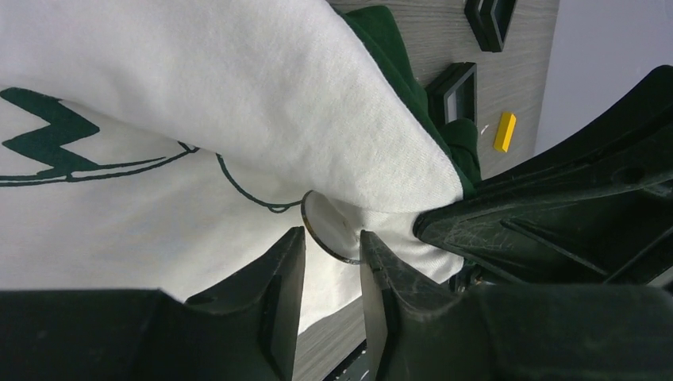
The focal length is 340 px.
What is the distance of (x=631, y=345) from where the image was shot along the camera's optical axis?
1.20 inches

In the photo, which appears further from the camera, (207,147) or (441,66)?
(441,66)

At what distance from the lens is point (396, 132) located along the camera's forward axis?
125 millimetres

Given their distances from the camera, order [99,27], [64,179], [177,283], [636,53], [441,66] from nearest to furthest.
[99,27], [64,179], [177,283], [441,66], [636,53]

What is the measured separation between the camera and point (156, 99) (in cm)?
11.0

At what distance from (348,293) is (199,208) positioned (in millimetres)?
128

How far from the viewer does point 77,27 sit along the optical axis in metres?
0.10

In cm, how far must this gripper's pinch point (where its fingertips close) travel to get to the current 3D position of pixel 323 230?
0.5

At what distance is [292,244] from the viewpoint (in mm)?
114

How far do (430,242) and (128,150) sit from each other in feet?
0.43

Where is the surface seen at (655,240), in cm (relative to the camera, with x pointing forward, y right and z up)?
(12.8, 12.1, -1.9)

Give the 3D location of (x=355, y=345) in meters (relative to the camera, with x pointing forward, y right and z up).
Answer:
(0.309, 0.017, -0.140)

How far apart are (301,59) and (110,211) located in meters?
0.09

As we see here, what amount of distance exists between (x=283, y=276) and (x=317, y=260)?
0.12 metres

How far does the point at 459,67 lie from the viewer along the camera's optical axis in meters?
0.32

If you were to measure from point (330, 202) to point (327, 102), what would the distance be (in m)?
0.05

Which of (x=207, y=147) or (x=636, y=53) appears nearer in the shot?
(x=207, y=147)

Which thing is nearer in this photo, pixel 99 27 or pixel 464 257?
pixel 99 27

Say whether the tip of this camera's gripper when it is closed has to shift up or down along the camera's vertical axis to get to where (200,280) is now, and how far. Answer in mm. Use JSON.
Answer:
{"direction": "down", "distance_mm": 22}

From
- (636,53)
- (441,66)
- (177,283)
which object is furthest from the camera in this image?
(636,53)

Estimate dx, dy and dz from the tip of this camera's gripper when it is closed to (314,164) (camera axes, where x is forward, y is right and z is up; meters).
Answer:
(-0.022, -0.005, 0.028)

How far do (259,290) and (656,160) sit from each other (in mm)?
141

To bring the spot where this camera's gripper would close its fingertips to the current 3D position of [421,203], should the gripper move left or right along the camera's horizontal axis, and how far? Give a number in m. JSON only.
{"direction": "right", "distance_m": 0.038}

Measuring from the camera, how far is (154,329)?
34 mm

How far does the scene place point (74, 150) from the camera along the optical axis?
0.12m

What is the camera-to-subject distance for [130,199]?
0.14 metres

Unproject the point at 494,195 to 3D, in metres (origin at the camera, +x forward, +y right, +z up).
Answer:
(0.143, 0.066, -0.002)
